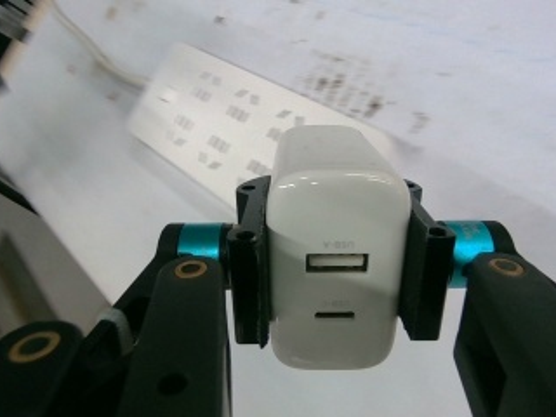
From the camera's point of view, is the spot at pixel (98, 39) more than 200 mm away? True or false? True.
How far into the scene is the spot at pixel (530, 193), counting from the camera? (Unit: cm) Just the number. 19.5
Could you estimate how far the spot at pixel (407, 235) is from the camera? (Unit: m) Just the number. 0.089
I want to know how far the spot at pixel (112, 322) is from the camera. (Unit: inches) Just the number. 2.7
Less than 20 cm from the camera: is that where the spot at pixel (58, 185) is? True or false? False.
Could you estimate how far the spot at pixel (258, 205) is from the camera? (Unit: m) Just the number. 0.097
